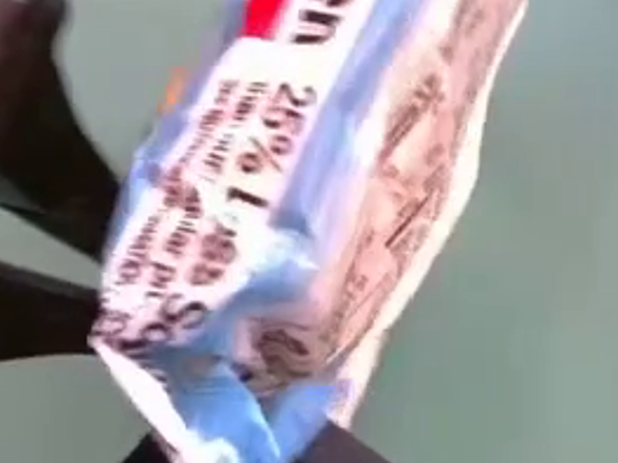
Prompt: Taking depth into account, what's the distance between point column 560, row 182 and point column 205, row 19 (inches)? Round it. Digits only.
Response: 5

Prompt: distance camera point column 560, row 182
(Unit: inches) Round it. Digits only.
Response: 7

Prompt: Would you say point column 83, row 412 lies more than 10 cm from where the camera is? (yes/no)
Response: yes

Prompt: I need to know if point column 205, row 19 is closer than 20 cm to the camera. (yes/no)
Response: no

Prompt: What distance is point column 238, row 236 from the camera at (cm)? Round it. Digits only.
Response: 7

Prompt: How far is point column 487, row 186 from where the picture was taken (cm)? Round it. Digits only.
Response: 19

